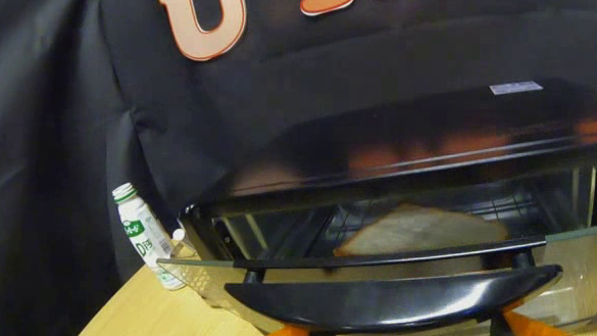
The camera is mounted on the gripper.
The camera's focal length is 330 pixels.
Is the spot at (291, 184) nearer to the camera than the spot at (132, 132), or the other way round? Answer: The spot at (291, 184), it seems.
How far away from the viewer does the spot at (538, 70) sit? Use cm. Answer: The camera is 45.0 centimeters from the spot at (538, 70).
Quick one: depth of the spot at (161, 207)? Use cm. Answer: It's about 95.7 centimeters away.
